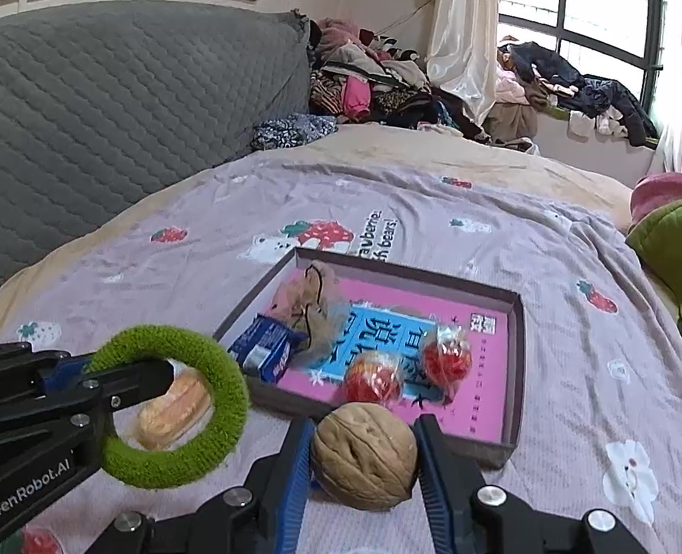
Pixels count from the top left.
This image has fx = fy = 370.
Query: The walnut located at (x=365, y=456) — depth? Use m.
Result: Close to 0.09 metres.
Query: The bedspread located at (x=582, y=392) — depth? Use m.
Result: Close to 0.32 metres.
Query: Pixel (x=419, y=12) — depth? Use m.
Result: Close to 2.03 metres.
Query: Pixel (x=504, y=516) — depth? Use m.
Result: Close to 0.06 metres.
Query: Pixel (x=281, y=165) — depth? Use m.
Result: Close to 0.94 metres.
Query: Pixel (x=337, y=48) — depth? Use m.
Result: Close to 1.66 metres.
